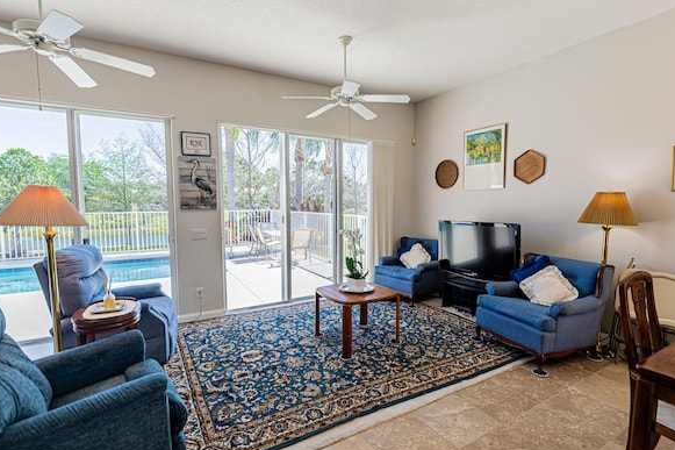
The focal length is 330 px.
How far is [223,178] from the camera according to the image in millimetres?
3980

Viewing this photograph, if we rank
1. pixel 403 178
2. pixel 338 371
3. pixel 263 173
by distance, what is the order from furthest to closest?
pixel 403 178 → pixel 263 173 → pixel 338 371

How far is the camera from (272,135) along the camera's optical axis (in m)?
4.28

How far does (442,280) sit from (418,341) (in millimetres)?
1496

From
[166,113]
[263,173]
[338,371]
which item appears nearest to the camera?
[338,371]

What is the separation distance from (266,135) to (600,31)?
11.8 ft

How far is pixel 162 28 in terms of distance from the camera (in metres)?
2.99

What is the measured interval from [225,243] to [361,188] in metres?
2.17

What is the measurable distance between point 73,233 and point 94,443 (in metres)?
2.80

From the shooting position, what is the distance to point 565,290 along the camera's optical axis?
9.77 feet

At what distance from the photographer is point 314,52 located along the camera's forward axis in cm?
349

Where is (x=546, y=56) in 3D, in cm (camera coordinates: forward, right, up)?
(360, 225, 181)

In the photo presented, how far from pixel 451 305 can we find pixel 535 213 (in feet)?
4.78

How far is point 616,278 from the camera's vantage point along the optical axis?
10.4 feet

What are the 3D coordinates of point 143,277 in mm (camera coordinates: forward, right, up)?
(3683, -2163, -585)

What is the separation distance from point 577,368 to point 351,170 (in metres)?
3.48

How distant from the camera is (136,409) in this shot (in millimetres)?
1274

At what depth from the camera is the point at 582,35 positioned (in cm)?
318

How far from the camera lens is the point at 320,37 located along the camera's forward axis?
3162 mm

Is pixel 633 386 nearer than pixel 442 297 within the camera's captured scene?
Yes

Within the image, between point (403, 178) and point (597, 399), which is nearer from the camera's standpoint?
point (597, 399)

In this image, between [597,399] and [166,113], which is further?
[166,113]

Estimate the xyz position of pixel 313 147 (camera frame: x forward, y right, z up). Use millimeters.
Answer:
(4608, -339, 1074)
